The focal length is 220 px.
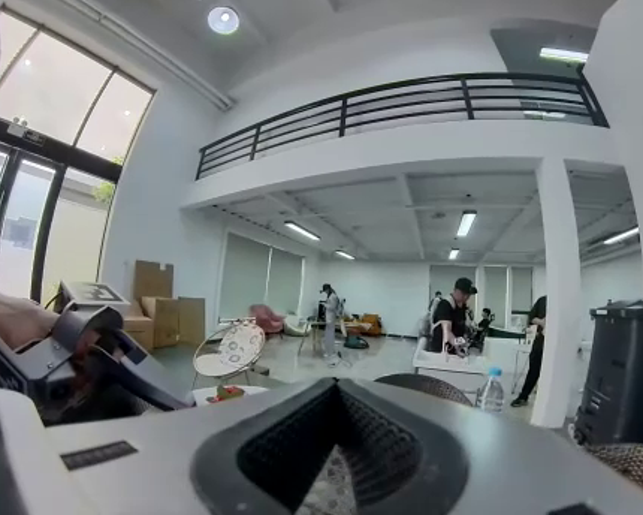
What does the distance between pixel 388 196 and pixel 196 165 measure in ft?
11.178

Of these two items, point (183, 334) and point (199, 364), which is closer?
point (199, 364)

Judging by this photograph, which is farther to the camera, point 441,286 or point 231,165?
point 441,286

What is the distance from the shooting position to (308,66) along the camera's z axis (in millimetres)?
2989

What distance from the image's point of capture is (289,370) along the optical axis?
316.9 centimetres

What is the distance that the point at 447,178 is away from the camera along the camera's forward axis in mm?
2417

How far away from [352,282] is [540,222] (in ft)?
16.245

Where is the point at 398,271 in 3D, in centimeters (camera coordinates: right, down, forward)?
(220.7, 40.5, 622.6)

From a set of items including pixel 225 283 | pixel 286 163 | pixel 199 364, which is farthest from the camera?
pixel 225 283

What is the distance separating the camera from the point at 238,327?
5.305 ft

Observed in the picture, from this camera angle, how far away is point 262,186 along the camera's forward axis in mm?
2657

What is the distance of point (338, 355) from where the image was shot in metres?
4.040

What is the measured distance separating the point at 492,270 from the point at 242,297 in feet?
20.953

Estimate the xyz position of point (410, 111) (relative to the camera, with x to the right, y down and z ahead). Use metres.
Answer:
(0.953, -1.625, 2.142)

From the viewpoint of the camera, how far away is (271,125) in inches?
120.71

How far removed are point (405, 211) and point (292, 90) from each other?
2649 millimetres

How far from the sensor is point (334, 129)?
98.17 inches

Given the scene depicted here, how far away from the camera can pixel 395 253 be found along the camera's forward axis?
19.606 ft

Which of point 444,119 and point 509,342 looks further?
point 509,342

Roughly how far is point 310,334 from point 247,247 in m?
2.744

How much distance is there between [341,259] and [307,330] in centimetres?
256.7

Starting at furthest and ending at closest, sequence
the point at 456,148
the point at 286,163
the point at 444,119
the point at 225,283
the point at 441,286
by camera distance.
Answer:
the point at 441,286 → the point at 225,283 → the point at 286,163 → the point at 444,119 → the point at 456,148

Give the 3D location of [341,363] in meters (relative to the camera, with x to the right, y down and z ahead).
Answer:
(0.336, 1.847, 3.709)
